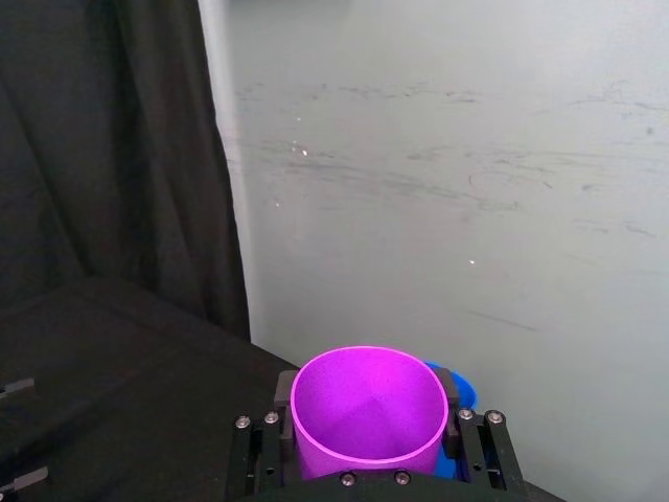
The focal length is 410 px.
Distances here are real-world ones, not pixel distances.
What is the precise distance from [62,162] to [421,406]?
0.722 m

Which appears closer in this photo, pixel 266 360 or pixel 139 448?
pixel 139 448

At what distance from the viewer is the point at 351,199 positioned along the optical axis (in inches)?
28.58

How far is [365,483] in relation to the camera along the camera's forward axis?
0.106 meters

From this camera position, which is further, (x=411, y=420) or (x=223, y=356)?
(x=223, y=356)

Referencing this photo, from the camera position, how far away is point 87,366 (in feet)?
1.716

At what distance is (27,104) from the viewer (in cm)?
60.6

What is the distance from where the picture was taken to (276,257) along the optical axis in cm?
91.0

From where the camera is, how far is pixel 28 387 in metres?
0.319

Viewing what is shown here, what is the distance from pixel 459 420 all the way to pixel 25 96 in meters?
0.737

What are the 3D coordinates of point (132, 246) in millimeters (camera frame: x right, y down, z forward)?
(-389, -11, 792)

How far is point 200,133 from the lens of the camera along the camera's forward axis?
785mm

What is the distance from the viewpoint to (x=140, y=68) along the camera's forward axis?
698mm

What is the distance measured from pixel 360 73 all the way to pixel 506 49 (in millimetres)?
214

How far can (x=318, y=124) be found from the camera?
70.7 cm

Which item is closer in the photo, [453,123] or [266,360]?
[266,360]

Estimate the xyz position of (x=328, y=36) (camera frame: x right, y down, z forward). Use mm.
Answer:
(-8, -333, 632)

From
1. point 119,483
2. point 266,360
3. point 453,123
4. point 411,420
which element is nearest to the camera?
point 411,420

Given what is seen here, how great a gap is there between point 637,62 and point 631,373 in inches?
15.58

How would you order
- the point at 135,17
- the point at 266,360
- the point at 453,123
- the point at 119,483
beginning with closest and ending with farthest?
the point at 119,483 < the point at 266,360 < the point at 453,123 < the point at 135,17

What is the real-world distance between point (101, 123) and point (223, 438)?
55.9 cm

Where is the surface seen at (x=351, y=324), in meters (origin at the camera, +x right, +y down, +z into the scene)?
(0.038, 0.151, 0.854)

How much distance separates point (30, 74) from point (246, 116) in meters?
0.341
